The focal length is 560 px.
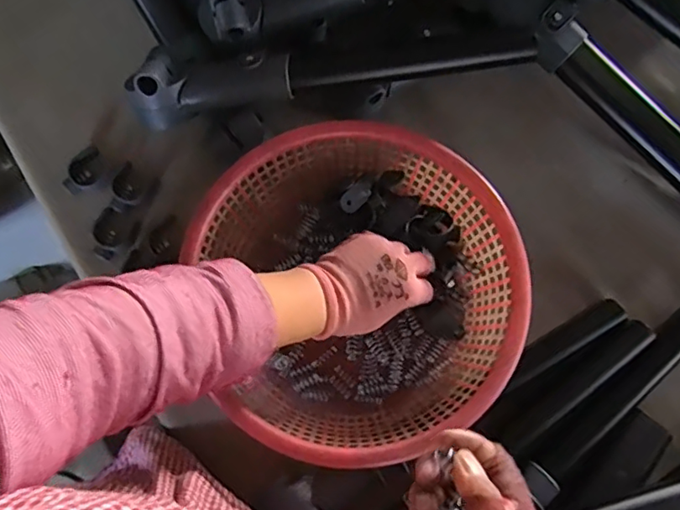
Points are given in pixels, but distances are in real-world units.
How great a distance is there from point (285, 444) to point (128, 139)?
14.53 inches

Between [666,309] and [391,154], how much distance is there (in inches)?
12.83

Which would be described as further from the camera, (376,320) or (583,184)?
(583,184)

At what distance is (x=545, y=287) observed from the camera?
1.923ft

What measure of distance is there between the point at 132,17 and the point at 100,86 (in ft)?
0.287

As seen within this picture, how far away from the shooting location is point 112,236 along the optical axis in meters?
0.591

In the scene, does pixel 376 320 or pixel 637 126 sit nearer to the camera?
pixel 376 320

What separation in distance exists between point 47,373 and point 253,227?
32.2 cm

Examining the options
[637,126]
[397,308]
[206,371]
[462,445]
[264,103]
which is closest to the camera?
[462,445]

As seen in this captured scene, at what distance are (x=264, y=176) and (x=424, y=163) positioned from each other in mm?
154

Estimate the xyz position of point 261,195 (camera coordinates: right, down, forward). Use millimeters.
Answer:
(-78, -60, 555)

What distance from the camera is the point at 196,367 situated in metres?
0.348

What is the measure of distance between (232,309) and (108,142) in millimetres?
338

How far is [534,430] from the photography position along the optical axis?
515mm

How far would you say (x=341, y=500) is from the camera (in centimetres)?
49.3

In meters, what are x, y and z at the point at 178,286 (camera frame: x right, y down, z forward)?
(-0.101, 0.020, 0.351)

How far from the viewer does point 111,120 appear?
61.3cm

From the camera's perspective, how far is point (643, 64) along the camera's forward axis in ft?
2.125

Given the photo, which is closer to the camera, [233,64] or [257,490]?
[257,490]

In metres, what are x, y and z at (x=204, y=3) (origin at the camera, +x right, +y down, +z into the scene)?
(-0.137, -0.255, 0.568)

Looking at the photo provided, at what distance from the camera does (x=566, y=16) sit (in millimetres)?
588

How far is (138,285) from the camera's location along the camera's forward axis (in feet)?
1.105

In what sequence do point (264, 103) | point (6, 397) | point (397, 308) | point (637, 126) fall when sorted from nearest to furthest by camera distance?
point (6, 397)
point (397, 308)
point (264, 103)
point (637, 126)
